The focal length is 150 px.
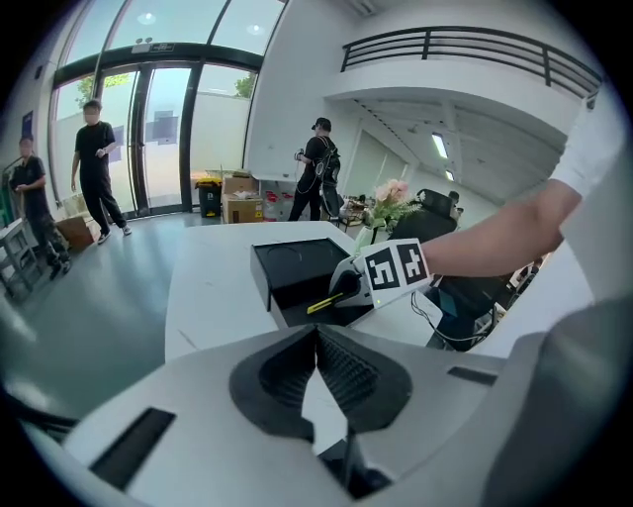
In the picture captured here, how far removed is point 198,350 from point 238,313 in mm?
106

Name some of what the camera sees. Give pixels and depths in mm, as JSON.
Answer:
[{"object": "box", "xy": [297, 272], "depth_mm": 325}, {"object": "knife", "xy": [323, 303], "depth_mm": 325}]

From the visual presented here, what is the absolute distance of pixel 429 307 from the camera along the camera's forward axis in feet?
1.374

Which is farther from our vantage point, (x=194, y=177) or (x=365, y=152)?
(x=365, y=152)

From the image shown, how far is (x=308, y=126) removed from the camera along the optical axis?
225.4 cm

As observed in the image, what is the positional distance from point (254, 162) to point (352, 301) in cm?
271.9

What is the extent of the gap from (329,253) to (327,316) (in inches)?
6.96

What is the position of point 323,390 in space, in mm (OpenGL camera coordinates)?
(12, -228, -193)

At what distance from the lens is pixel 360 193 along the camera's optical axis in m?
4.206

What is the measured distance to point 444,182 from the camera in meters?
3.841

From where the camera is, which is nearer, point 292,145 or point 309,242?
point 309,242

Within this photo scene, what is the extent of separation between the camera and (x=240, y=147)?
2083 mm

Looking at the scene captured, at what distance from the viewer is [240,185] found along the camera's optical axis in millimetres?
1954

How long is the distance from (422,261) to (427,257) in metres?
0.058

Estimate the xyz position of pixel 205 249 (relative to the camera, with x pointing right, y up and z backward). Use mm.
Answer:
(-352, 10, -407)

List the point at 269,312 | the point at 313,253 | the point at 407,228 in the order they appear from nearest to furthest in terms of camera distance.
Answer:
the point at 269,312
the point at 313,253
the point at 407,228

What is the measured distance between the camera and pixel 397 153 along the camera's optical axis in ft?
13.106

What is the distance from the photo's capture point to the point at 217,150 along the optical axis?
1903 millimetres
